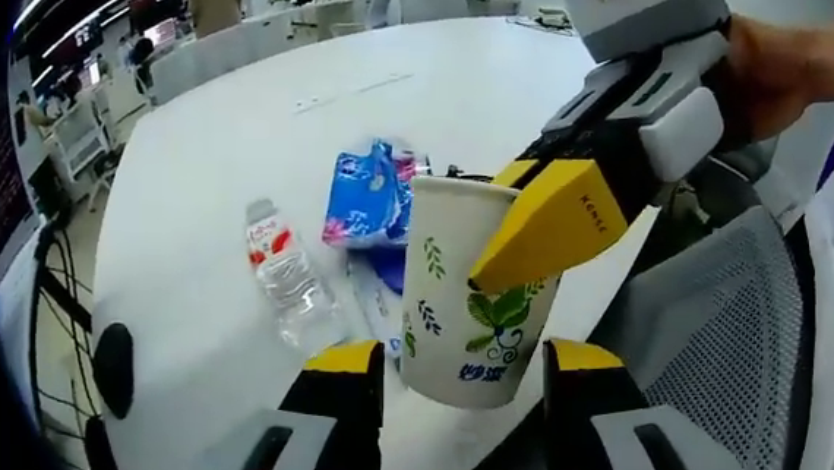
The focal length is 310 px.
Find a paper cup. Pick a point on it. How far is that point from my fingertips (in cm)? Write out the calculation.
Where the fingertips would meet: at (458, 327), depth ≈ 12.4 cm
Paper cup: at (470, 341), depth ≈ 9.6 cm
Ahead = object depth - fingertip depth = 9.6 - 12.4 = -2.8 cm
Right of the fingertips ≈ 0.5 cm
Down from the fingertips ≈ -0.6 cm
Straight-line distance = √(ahead² + right² + down²) = √((-2.8)² + 0.5² + (-0.6)²) = 2.9 cm
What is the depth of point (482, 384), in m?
0.098
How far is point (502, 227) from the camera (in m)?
0.090
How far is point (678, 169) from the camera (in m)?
0.077
